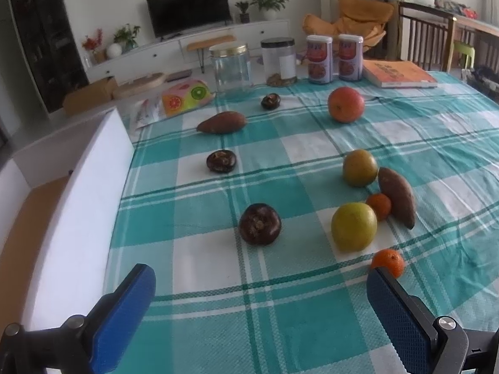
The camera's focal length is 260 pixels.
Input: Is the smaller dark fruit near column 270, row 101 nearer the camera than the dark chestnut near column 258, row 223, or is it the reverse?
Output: the dark chestnut
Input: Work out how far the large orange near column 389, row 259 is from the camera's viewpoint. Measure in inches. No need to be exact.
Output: around 9 inches
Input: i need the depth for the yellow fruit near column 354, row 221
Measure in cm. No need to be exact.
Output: around 24 centimetres
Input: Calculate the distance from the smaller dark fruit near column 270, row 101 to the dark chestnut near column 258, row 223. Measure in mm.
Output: around 315 millimetres
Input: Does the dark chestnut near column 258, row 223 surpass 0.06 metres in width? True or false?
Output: false
